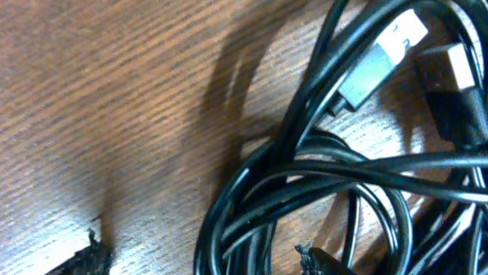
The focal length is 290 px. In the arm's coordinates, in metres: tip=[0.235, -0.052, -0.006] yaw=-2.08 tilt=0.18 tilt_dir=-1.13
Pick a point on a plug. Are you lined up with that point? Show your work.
Plug: at (455, 95)
Spot straight below the gripper: (209, 261)
Offset right in the image ≈ 0.069 m
Offset up in the image ≈ 0.053 m
Image right, in the arm's axes = (cos(yaw), sin(yaw)) = (cos(-2.08), sin(-2.08)) = (-0.487, -0.873)
Image up, in the arm's axes = (-sin(yaw), cos(yaw)) = (0.873, -0.487)
Move = offset right × image right + offset up × image up = 0.069 × (-0.487, -0.873) + 0.053 × (0.873, -0.487) = (0.013, -0.086) m
Goal = tip + move = (0.235, -0.052) + (0.013, -0.086) = (0.248, -0.138) m
Distance to move = √(0.013² + (-0.086)²) = 0.087 m
Lined up (within 0.02 m)? 0.087 ≥ 0.02, so no
